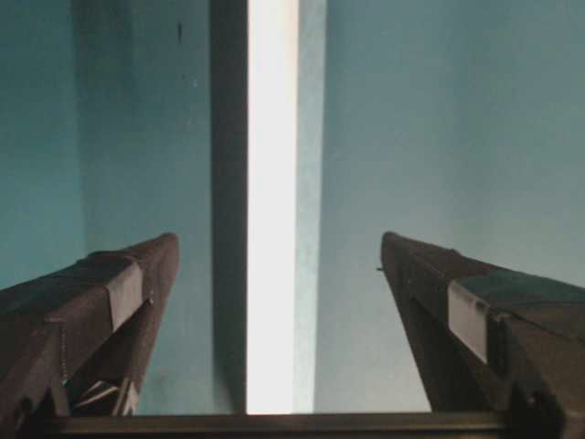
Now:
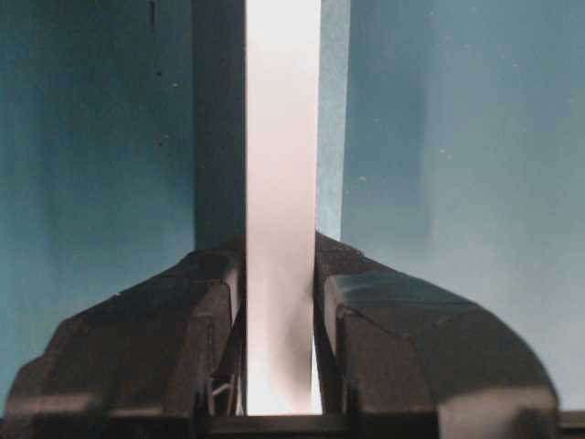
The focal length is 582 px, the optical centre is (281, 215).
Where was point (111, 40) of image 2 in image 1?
[150, 40]
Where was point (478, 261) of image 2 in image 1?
[430, 211]
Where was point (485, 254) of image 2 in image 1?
[436, 206]
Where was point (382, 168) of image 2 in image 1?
[356, 139]
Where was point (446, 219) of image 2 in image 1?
[405, 179]
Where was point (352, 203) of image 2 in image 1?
[333, 166]
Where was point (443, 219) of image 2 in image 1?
[403, 178]
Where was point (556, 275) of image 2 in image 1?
[491, 223]
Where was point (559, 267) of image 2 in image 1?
[493, 216]
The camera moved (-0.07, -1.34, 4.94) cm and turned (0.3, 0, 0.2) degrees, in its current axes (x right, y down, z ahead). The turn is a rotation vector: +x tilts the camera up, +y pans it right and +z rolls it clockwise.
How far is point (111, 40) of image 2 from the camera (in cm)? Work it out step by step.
In image 1: (150, 40)
Lens distortion: small
With the camera's turn undone = (150, 40) rotated by (-0.3, 0, -0.2) degrees = (150, 44)
Disparity in x = 150 - 111 = 39 px
Pixels from centre = 150 - 281 = -131 px
Depth = (focal length * move right - pixels from centre * move ahead) / disparity = (582 * (-0.07) - (-131) * 4.94) / 39 = (-40.74 - (-647.14)) / 39 = 606.4 / 39 = 15.5 cm
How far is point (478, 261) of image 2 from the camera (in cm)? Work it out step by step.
In image 1: (430, 211)
Lens distortion: small
With the camera's turn undone = (430, 211) rotated by (-0.3, 0, -0.2) degrees = (430, 214)
Disparity in x = 430 - 478 = -48 px
Pixels from centre = 430 - 281 = 149 px
Depth = (focal length * move right - pixels from centre * move ahead) / disparity = (582 * (-0.07) - 149 * 4.94) / (-48) = (-40.74 - 736.06) / (-48) = -776.8 / (-48) = 16.2 cm
